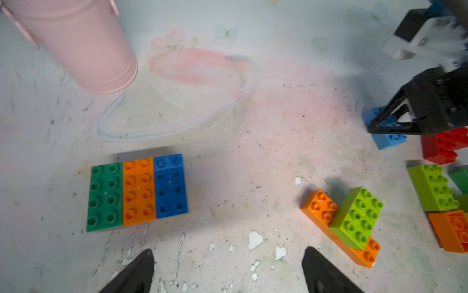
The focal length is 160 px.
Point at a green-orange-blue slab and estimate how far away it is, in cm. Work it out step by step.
Position in the image: (137, 193)
Edges: (129, 161), (138, 223)
Apparent span = √((138 − 129)² + (223 − 161)²) = 63 px
Physical span ≈ 6.4 cm
Depth = focal length × physical span / apparent span = 160 × 6.4 / 63 = 16.3 cm
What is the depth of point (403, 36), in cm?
20.6
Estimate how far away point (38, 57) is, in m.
0.26
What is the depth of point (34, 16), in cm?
15.3
